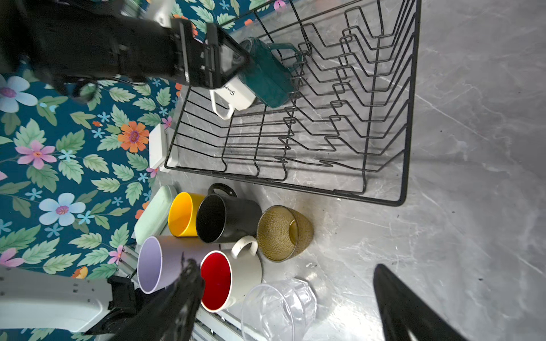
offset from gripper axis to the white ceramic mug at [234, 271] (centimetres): left by 7.8, down by 18.8
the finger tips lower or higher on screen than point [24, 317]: higher
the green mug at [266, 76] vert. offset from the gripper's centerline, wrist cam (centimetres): up by 6.7
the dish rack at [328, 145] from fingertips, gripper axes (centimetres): right by 8.3, down by 4.0, forward by 26.6
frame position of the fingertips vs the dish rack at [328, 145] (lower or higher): lower
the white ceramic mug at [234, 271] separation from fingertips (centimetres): 24.4
